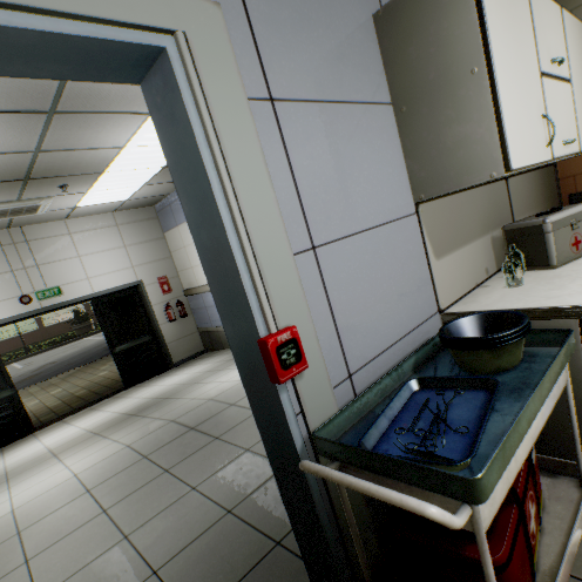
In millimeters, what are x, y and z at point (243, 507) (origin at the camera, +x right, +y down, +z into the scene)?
(-299, 1375, 2295)

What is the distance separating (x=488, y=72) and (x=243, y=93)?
0.93 m

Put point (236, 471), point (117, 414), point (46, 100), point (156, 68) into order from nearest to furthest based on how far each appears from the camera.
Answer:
1. point (156, 68)
2. point (236, 471)
3. point (46, 100)
4. point (117, 414)

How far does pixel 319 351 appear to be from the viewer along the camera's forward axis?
4.13ft

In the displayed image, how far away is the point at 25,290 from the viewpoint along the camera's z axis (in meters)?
7.61

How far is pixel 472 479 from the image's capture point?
768mm

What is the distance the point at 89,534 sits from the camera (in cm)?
250

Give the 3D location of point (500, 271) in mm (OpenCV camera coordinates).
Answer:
(1314, -115, 2324)

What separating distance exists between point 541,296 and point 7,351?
39963 mm

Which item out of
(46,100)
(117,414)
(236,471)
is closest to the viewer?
(236,471)

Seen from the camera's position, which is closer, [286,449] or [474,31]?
[286,449]

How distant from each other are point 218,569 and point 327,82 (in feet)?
7.59

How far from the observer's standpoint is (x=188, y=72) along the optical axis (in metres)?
1.06

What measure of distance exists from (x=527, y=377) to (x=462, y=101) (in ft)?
3.53

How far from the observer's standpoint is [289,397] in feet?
3.89

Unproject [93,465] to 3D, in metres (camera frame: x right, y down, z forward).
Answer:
(-1.92, 1.70, 3.60)

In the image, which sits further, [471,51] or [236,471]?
[236,471]

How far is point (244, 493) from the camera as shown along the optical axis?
2435mm

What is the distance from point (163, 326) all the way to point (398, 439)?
351 inches

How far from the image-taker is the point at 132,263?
8973mm

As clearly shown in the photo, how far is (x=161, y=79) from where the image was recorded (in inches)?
43.5

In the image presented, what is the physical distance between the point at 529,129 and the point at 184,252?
8.27 meters

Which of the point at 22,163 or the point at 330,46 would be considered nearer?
the point at 330,46
